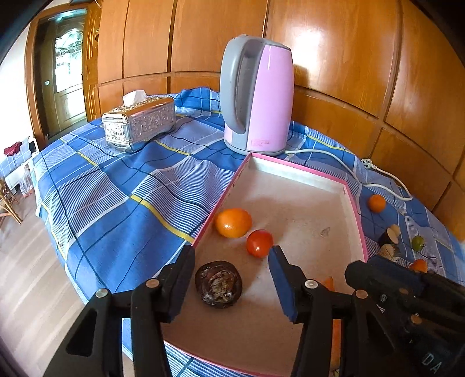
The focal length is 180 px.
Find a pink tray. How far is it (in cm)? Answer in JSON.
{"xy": [291, 200], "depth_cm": 26.2}
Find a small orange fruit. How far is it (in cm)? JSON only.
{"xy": [233, 223], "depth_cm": 18.2}
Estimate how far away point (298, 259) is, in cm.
18.6
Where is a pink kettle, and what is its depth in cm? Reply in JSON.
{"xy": [257, 70], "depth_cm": 24.3}
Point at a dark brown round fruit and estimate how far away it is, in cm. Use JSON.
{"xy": [218, 282], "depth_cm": 13.8}
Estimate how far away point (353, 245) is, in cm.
19.3
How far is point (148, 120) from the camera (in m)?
0.353
